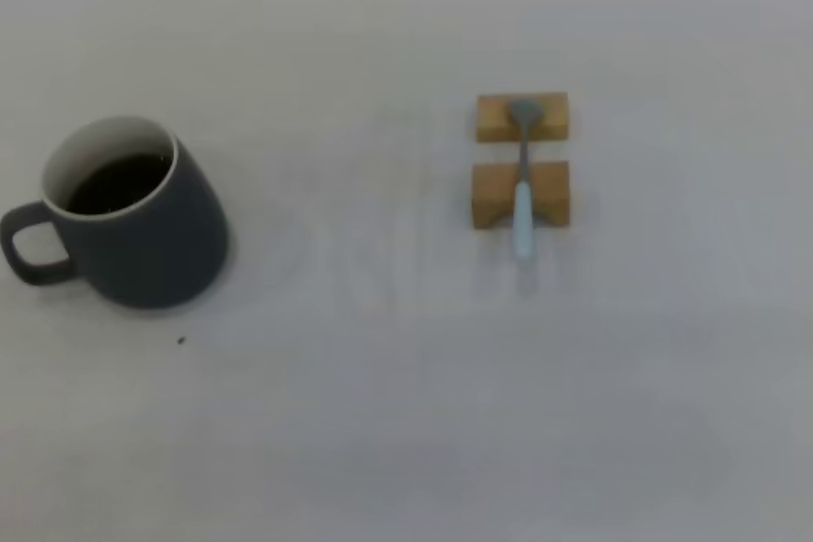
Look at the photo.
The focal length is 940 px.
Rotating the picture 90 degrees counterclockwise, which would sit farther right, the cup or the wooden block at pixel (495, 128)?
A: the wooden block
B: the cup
B: the cup
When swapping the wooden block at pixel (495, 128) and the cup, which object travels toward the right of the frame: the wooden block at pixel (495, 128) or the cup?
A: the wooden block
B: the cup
B: the cup
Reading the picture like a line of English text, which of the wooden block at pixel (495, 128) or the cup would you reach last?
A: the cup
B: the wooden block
B: the wooden block
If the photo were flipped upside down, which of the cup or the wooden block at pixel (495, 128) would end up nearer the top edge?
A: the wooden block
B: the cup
B: the cup
